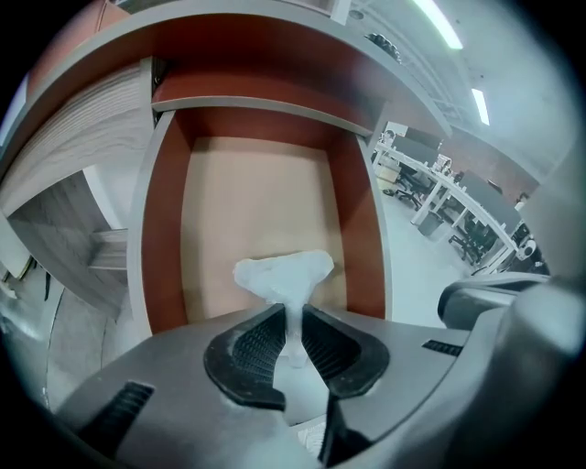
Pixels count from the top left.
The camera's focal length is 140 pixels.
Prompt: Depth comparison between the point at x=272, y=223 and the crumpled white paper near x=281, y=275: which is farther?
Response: The point at x=272, y=223.

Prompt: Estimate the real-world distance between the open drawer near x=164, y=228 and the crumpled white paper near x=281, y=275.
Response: 9.9 cm.

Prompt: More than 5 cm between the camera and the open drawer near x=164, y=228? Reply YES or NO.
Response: YES.

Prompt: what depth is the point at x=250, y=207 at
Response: 13.2 cm.

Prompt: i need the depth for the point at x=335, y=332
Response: 6.5 cm.

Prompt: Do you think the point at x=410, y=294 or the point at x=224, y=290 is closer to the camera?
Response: The point at x=224, y=290.

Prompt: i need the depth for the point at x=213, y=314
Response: 10.6 cm.

